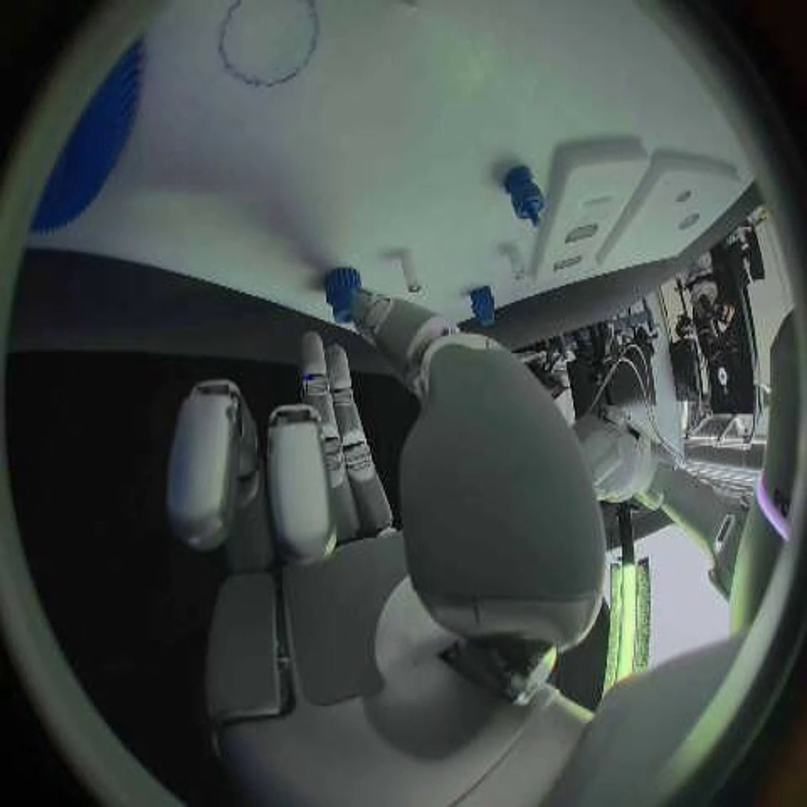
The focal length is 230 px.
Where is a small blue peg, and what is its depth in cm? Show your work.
Position in the image: (343, 288)
Edge pixels: (342, 268), (342, 321)
Size in pixels = 321 − 268 = 53 px
Actual size ≈ 2.7 cm
Depth = focal length × actual size / size in pixels = 230 × 2.7 / 53 = 11.7 cm
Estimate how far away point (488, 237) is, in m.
0.123
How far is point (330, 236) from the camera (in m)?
0.096
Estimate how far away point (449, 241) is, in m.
0.121
